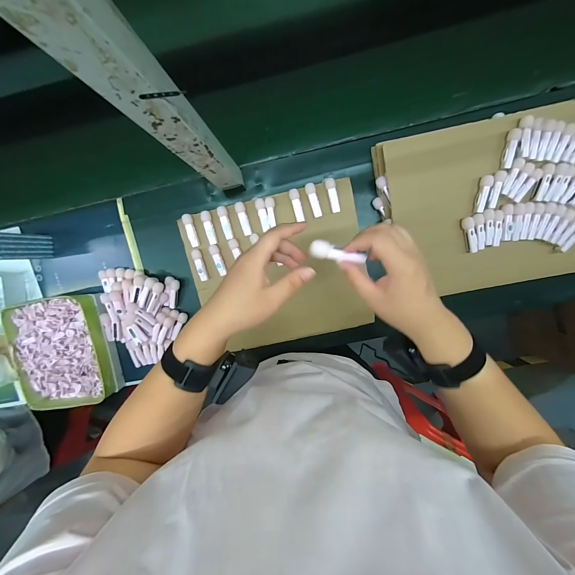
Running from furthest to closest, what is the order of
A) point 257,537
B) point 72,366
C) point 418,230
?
point 72,366, point 418,230, point 257,537

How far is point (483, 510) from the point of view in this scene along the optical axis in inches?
7.79

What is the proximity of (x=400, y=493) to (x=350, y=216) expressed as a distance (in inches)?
17.32

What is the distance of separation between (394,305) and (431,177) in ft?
1.14

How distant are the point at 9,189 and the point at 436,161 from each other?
92.7cm

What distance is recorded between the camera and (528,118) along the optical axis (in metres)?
0.47

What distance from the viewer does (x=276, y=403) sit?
11.17 inches

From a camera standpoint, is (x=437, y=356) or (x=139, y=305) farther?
(x=139, y=305)

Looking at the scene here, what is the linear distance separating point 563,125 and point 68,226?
3.134 feet

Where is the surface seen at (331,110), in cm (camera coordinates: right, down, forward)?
(8.6, -34.6, 53.5)

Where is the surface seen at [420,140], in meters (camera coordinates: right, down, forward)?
(0.238, -0.263, 0.491)

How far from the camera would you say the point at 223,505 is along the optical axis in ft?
0.61

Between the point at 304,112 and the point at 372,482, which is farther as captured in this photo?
the point at 304,112

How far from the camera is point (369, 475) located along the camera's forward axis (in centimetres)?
21.1

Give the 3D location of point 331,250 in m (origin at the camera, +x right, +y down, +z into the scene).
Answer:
(0.048, -0.041, 0.302)

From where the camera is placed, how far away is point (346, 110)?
1.766ft

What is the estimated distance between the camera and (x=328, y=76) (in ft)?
1.70

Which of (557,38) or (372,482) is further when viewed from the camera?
(557,38)

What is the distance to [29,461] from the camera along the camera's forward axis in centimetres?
82.3

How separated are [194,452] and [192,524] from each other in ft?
0.23

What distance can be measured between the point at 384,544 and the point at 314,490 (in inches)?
2.05

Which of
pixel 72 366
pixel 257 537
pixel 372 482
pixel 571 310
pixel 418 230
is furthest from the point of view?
pixel 571 310

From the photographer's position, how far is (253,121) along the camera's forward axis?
1.706 ft
